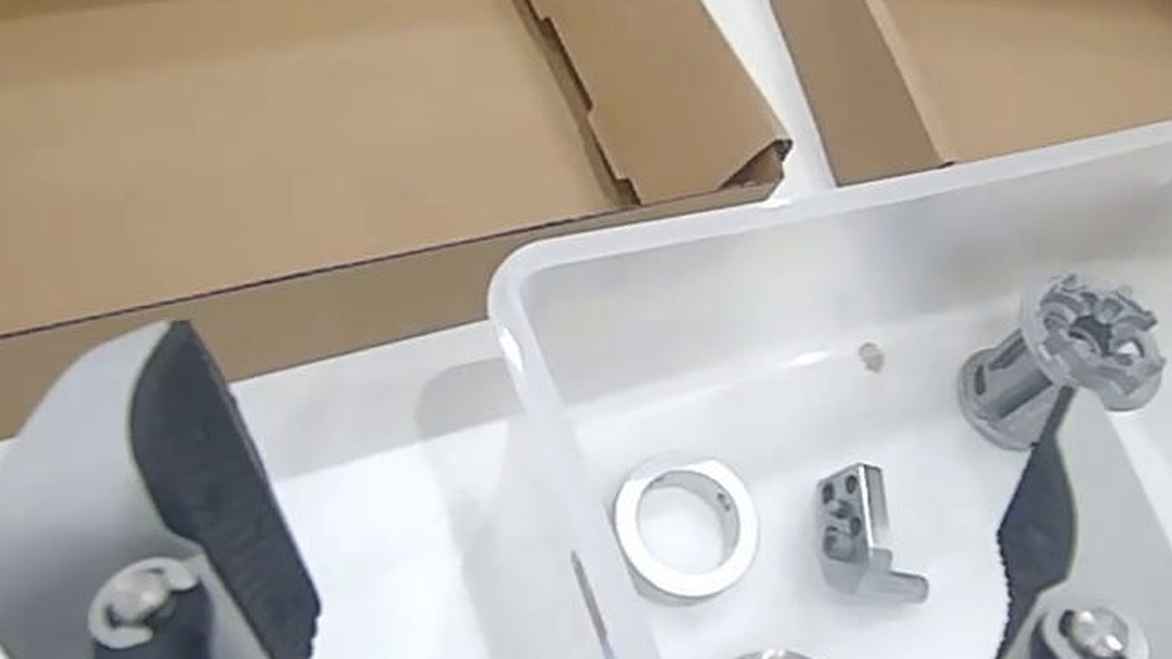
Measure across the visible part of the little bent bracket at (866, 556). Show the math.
Real size ≈ 4.7 cm
Edges: (833, 474), (885, 602)
Apparent size = sqrt((885 - 833)^2 + (602 - 474)^2) = 138 px
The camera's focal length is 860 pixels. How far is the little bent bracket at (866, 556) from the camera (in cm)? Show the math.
Distance = focal length * real size / apparent size = 860 * 4.7 / 138 = 29.3 cm
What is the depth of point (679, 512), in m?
0.30
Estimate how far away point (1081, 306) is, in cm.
31.1
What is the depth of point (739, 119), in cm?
31.0
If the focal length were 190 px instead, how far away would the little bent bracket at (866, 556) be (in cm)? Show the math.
Distance = focal length * real size / apparent size = 190 * 4.7 / 138 = 6.5 cm
